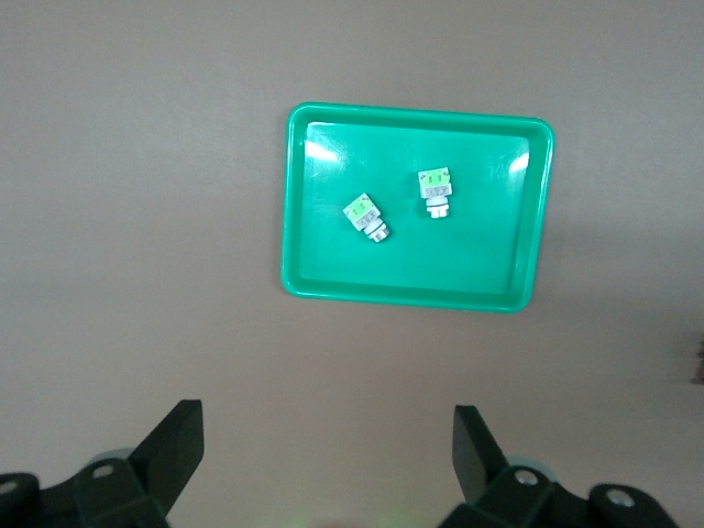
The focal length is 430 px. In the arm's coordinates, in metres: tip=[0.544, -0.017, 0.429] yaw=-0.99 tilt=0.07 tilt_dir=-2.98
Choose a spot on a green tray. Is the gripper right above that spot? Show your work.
Green tray: at (331, 265)
Spot straight below the gripper: (356, 267)
Gap right in the image ≈ -0.035 m
Gap up in the image ≈ 0.003 m
Image right, in the arm's axes = (cos(yaw), sin(yaw)) = (cos(-0.99), sin(-0.99)) = (0.549, -0.836)
Image up, in the arm's axes = (-sin(yaw), cos(yaw)) = (0.836, 0.549)
Move = gap right × image right + gap up × image up = -0.035 × (0.549, -0.836) + 0.003 × (0.836, 0.549) = (-0.017, 0.031) m
New position = tip + move = (0.544, -0.017) + (-0.017, 0.031) = (0.527, 0.014) m
Distance to move = √((-0.017)² + 0.031²) = 0.035 m
Lined up (within 0.02 m)? 0.035 ≥ 0.02, so no
